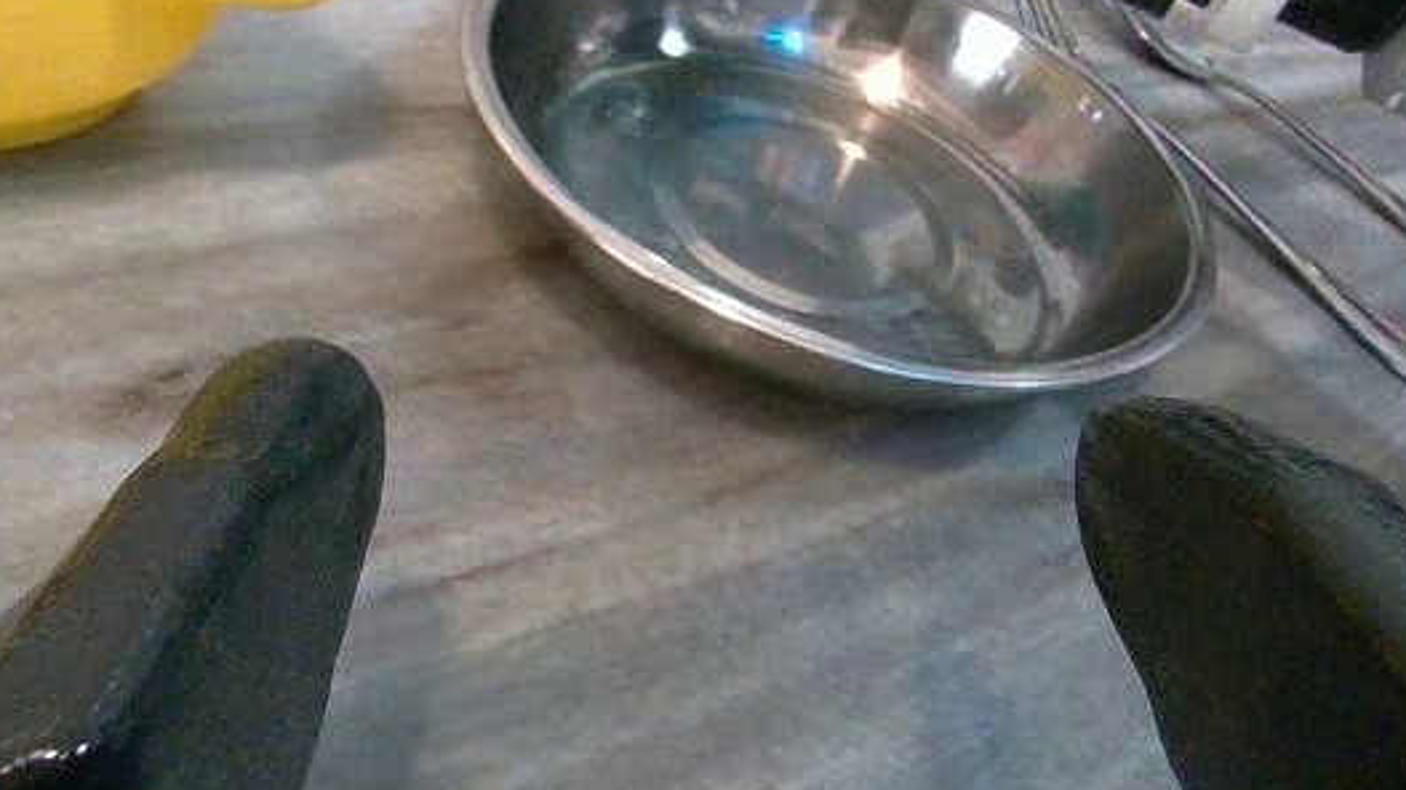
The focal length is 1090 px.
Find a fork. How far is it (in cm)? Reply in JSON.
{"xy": [1316, 276], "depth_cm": 29.0}
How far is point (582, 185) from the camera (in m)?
0.222
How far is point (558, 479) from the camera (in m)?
0.180
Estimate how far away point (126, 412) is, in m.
0.168
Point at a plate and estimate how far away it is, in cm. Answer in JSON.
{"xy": [841, 153], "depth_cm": 26.2}
